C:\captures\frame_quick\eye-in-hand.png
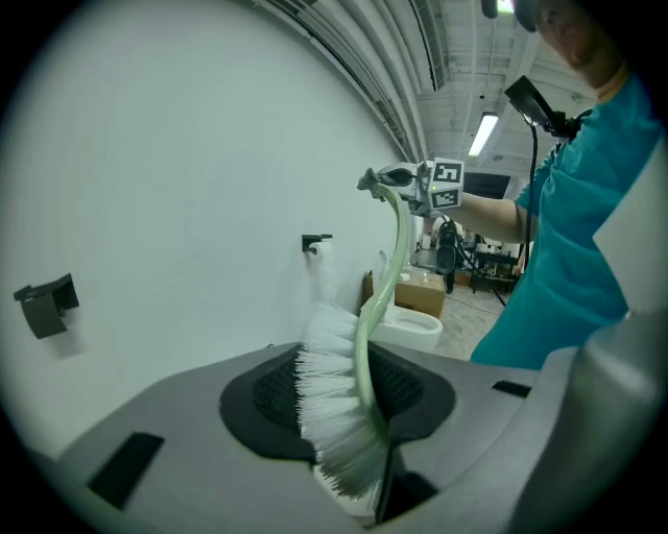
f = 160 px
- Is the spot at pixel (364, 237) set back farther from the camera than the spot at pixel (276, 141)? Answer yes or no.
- Yes.
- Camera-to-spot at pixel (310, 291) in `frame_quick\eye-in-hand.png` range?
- Roughly 96.5 cm.
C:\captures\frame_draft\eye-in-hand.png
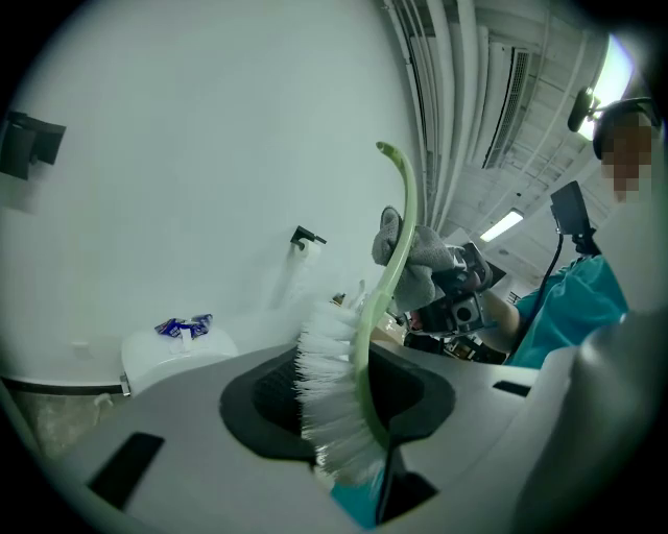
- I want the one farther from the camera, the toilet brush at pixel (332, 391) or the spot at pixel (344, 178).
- The spot at pixel (344, 178).
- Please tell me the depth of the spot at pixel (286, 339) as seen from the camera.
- Roughly 125.3 cm.
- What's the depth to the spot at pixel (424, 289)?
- Roughly 12.2 cm.
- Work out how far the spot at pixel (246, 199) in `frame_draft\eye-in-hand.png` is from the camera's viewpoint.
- Roughly 52.3 cm.
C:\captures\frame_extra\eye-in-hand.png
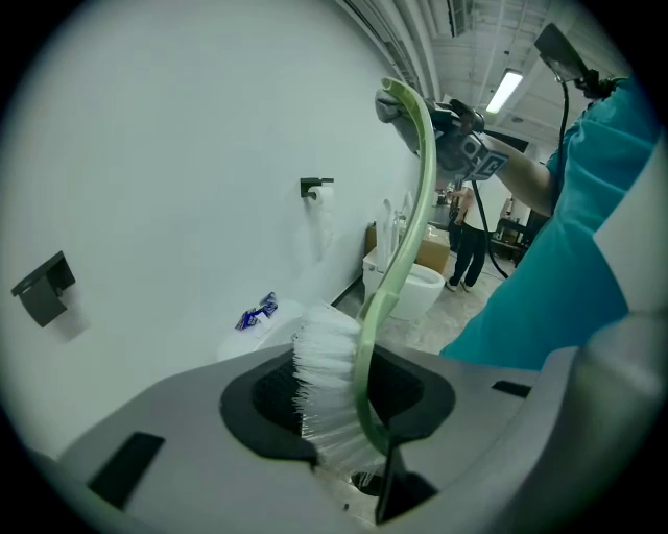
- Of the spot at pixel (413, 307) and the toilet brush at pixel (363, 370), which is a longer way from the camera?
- The spot at pixel (413, 307).
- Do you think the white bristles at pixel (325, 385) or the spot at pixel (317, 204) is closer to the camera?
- The white bristles at pixel (325, 385).
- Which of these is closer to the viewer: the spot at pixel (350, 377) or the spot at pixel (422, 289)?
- The spot at pixel (350, 377).
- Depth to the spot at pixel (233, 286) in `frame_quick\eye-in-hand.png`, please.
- Roughly 56.9 cm.
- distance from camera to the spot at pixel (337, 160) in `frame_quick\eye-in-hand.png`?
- Roughly 99.2 cm.
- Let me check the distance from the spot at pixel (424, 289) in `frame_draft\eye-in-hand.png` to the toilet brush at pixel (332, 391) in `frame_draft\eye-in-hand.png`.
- Roughly 10.5 cm.
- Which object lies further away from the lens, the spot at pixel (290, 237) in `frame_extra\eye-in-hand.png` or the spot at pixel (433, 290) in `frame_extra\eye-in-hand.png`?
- The spot at pixel (433, 290) in `frame_extra\eye-in-hand.png`.
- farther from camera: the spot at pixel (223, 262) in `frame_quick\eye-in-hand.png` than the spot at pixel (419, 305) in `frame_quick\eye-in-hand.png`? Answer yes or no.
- No.
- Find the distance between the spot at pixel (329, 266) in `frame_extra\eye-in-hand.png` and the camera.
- Roughly 117.3 cm.
